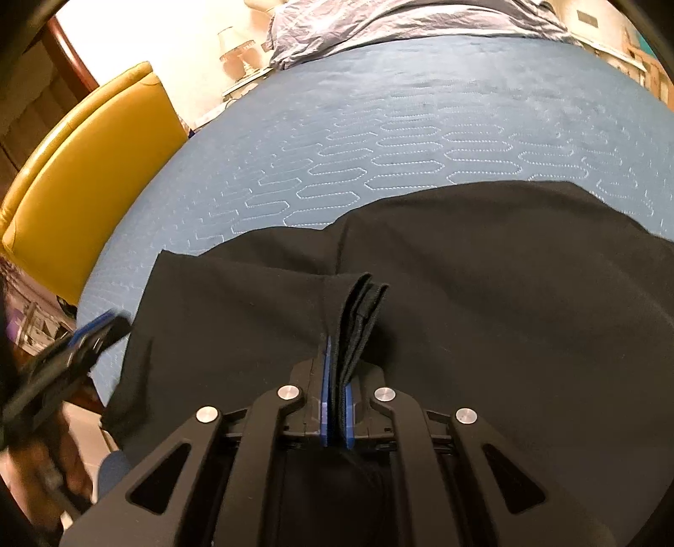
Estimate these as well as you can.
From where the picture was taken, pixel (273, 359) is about 5.4 inches away.
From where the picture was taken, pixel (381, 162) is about 8.6 inches away.
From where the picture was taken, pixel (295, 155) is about 11.4 inches away.
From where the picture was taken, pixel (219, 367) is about 5.8 inches away.
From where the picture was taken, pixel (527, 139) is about 6.8 inches away.
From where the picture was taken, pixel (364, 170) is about 8.7 inches away.
